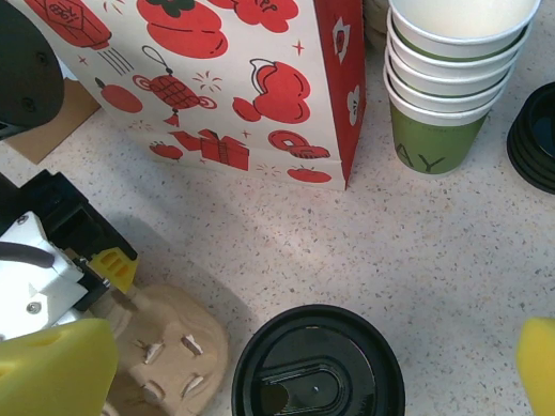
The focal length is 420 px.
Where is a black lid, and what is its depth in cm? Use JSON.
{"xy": [318, 378], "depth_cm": 20.7}
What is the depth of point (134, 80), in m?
0.314
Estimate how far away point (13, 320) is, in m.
0.188
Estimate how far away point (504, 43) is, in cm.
23.4
